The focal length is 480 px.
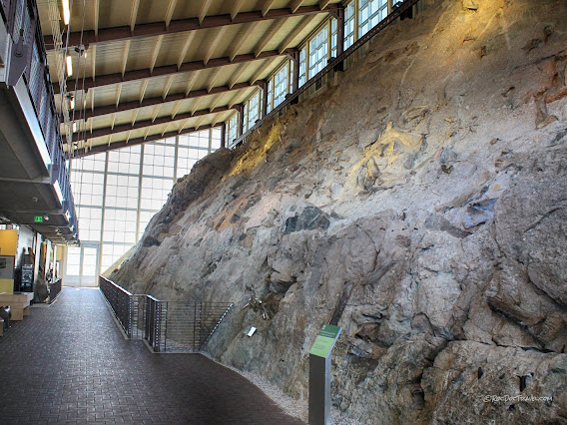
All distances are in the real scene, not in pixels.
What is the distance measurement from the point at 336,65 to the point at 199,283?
11.2 meters

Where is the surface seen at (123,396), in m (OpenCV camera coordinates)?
(-2.59, 2.97, 7.70)

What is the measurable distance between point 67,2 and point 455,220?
9.31 metres

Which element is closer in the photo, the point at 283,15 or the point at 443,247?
the point at 443,247

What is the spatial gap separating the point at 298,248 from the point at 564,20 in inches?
308

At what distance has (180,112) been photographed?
33.5 m

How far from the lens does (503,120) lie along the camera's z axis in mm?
10477

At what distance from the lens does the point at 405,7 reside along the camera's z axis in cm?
1669

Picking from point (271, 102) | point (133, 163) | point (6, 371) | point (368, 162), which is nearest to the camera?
point (6, 371)

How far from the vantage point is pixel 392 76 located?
631 inches

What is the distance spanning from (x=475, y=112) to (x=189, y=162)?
3465 centimetres

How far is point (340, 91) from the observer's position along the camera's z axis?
19334 mm

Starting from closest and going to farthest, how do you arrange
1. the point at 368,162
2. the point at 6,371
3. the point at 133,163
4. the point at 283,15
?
the point at 6,371, the point at 368,162, the point at 283,15, the point at 133,163

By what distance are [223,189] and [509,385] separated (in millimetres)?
21540

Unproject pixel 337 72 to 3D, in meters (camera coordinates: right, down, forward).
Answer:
(2.35, -6.06, 20.83)

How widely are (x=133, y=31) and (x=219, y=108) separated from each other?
16.7 m

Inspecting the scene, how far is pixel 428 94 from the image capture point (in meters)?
13.7

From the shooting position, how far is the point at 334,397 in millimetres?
7405

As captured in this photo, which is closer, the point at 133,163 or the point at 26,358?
the point at 26,358

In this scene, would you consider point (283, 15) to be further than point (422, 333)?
Yes

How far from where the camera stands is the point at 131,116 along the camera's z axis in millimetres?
31623

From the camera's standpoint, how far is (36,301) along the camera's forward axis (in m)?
24.1

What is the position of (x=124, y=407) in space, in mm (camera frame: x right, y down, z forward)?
(-2369, 2902, 7100)
